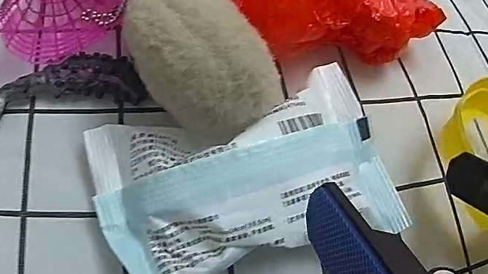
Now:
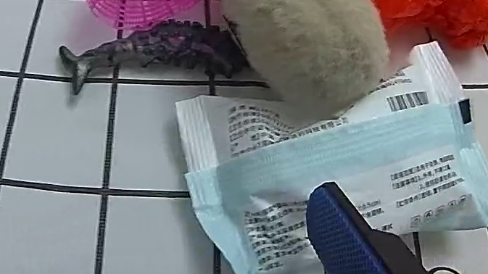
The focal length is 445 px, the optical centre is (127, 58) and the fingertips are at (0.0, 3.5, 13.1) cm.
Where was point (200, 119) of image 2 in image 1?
[106, 147]
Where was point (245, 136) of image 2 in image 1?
[143, 162]
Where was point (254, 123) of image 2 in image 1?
[151, 150]
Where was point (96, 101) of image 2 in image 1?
[15, 130]
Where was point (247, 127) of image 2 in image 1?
[145, 153]
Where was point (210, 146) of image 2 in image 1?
[115, 170]
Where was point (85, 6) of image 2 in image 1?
[3, 43]
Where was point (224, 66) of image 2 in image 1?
[131, 94]
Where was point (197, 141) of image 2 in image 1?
[104, 166]
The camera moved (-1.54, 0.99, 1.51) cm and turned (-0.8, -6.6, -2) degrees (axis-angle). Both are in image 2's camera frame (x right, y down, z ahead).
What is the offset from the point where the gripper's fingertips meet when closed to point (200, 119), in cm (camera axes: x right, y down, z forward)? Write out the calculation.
In image 1: (106, 147)
Lens distortion: small
Corrected for the turn = (106, 147) rotated by (0.8, 6.6, 2) degrees = (154, 141)
Disparity in x = 154 − 200 = -46 px
Pixels from centre = 154 − 127 = 27 px
Depth = (focal length × move right − pixels from centre × move ahead) / disparity = (445 × (-1.54) − 27 × 1.51) / (-46) = (-685.3 − 40.77) / (-46) = -726.07 / (-46) = 15.8 cm
Right of the camera = (x − centre x) × depth / focal length = (200 − 127) × 15.8 / 445 = 2.6 cm
Down from the camera = (y − centre y) × depth / focal length = (119 − 58) × 15.8 / 445 = 2.2 cm
From the fingertips = (right, down, depth) − fingertips = (2.6, 2.2, 15.8) − (0.0, 3.5, 13.1) = (2.6, -1.3, 2.7) cm
Would closing now pinch that exact spot? no
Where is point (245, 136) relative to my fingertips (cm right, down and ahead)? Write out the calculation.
In image 1: (143, 162)
Lens distortion: too large to triangulate
Depth ≈ 13.6 cm
Right of the camera = (x − centre x) × depth / focal length = (245 − 127) × 13.6 / 445 = 3.6 cm
Down from the camera = (y − centre y) × depth / focal length = (136 − 58) × 13.6 / 445 = 2.4 cm
From the fingertips = (right, down, depth) − fingertips = (3.6, 2.4, 13.6) − (0.0, 3.5, 13.1) = (3.6, -1.1, 0.5) cm
Would closing now pinch that exact spot? maybe
